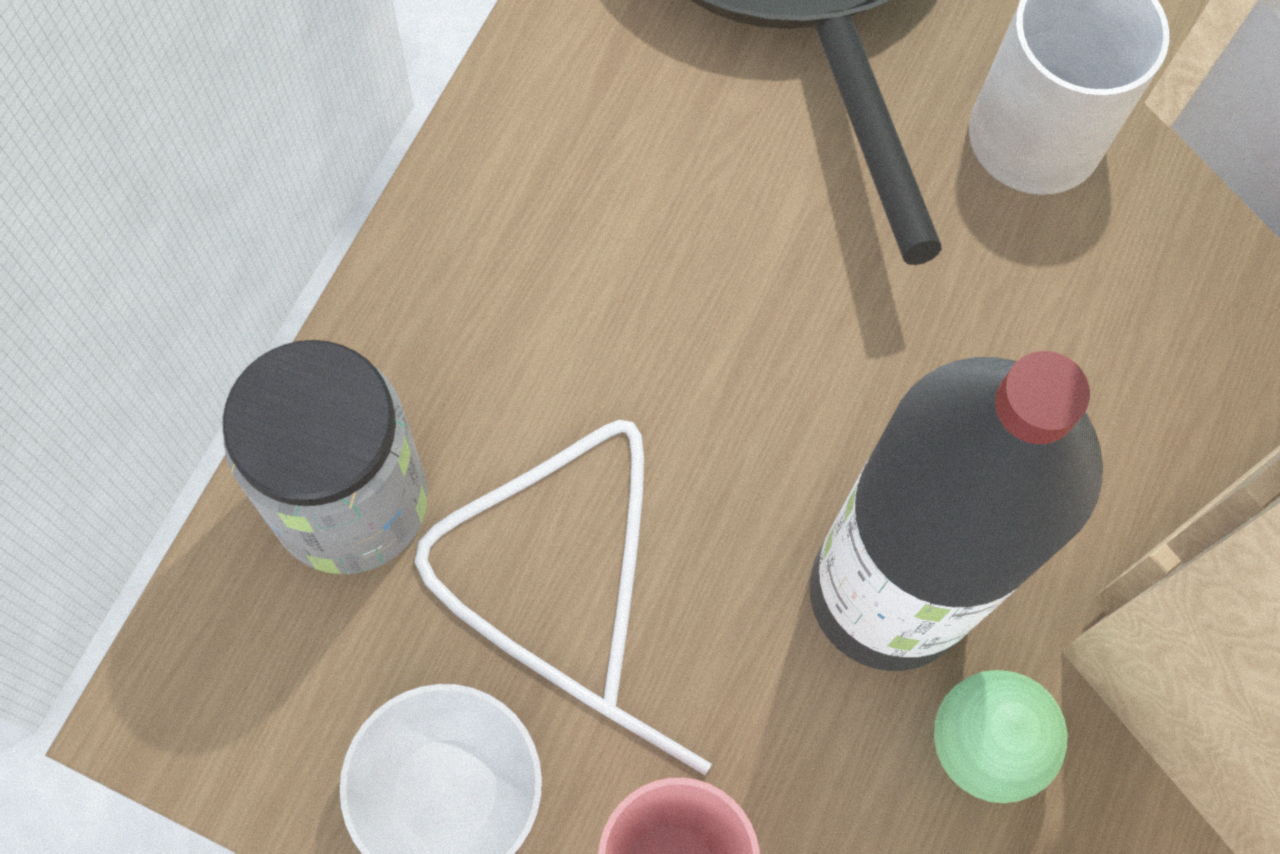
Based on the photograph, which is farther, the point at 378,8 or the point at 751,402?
the point at 378,8

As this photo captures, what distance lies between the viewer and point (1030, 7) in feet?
2.858

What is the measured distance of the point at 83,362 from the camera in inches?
51.83

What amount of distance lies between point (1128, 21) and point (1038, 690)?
377mm

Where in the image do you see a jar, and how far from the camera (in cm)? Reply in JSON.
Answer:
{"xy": [326, 455], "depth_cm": 72.2}

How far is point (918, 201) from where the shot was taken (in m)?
0.850

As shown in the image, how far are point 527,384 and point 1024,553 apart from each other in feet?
1.156

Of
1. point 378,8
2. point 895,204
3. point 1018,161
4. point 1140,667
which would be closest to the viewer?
point 1140,667

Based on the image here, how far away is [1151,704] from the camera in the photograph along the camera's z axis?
78.3 centimetres

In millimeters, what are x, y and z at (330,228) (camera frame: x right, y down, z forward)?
(-341, -219, 1722)

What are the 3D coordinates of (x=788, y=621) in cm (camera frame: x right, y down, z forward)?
(8.0, 10.5, 84.2)

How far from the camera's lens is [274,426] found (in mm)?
726

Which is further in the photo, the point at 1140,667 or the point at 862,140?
the point at 862,140

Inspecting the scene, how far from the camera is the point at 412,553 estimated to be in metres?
0.848

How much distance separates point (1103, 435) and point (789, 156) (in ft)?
0.804

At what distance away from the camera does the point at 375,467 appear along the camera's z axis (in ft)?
2.383

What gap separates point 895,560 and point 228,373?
1105 millimetres

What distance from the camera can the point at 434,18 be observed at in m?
1.844
